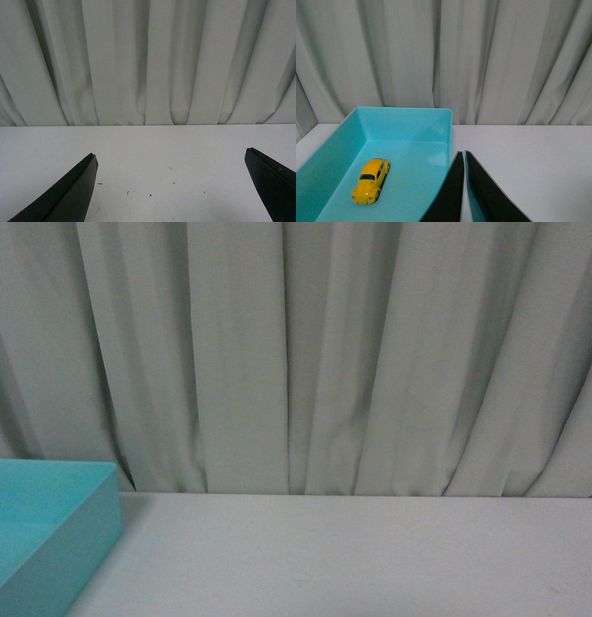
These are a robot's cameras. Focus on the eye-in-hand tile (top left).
1. Which is farther out, the point at (212, 25) or the point at (273, 196)? Tell me briefly.
I think the point at (212, 25).
2. Find the depth of the curtain at pixel (152, 60). Tell me briefly.
16.7 in from the camera.
3. What's the z-distance of the point at (114, 21) from the camera? Tell me briefly.
15.1 in from the camera.
4. Give the 3D distance separating the point at (273, 196) and the curtain at pixel (152, 60). Tell me briefly.
About 15.1 in.
5. Which would the camera see as farther away: the point at (161, 132) or the point at (122, 204)? Tell me briefly.
The point at (161, 132) is the farther one.
6. What is the distance between the camera and the point at (86, 128)? Tell me briefly.
The point at (86, 128) sits about 22.3 in away.
7. What is the true 3D distance from the point at (212, 25) to the point at (79, 193)? Tell me briefly.
That's roughly 15.8 in.
